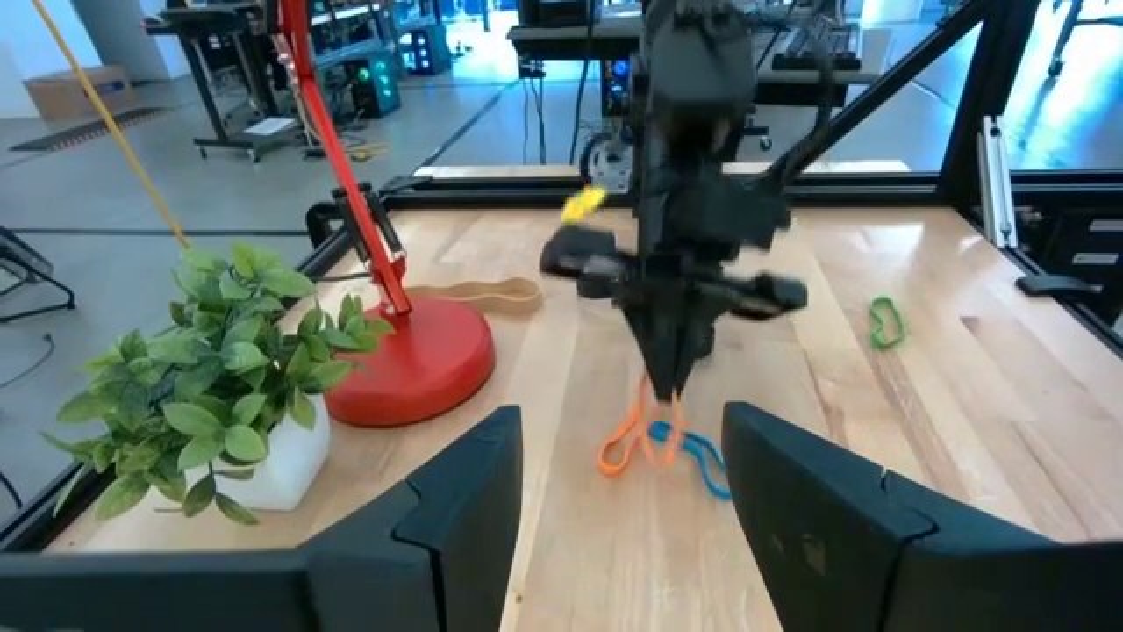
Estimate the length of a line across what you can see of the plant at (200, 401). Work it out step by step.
Physical size: about 14.1 cm
Endpoints: (123, 511), (293, 270)
Size in the image = sqrt((293 - 123)^2 + (511 - 270)^2) = 295 px
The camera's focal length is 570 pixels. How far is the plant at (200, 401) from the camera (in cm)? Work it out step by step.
Depth = focal length * physical size / size in the image = 570 * 14.1 / 295 = 27.2 cm
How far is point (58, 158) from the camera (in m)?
4.453
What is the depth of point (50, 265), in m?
2.593
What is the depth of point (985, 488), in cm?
34.1
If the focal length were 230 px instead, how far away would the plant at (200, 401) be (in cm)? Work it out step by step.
Depth = focal length * physical size / size in the image = 230 * 14.1 / 295 = 11.0 cm
